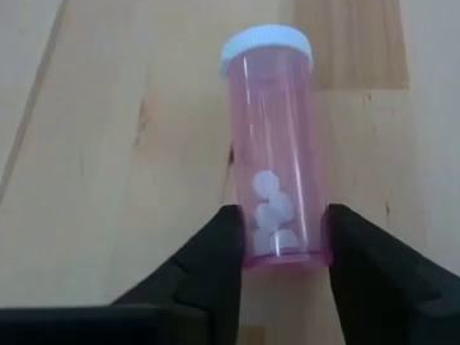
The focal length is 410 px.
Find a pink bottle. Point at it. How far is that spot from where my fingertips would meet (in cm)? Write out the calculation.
Where the fingertips would meet: at (281, 226), depth ~ 11.0 cm
Pink bottle: at (268, 52), depth ~ 11.3 cm
Forward = object depth - fingertip depth = 11.3 - 11.0 = 0.3 cm
Right of the fingertips ~ -0.3 cm
Down from the fingertips ~ -4.7 cm
Straight-line distance = sqrt(forward**2 + right**2 + down**2) = sqrt(0.3**2 + (-0.3)**2 + (-4.7)**2) = 4.7 cm
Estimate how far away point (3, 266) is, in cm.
12.4
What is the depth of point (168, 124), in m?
0.138
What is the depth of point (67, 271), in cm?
12.1
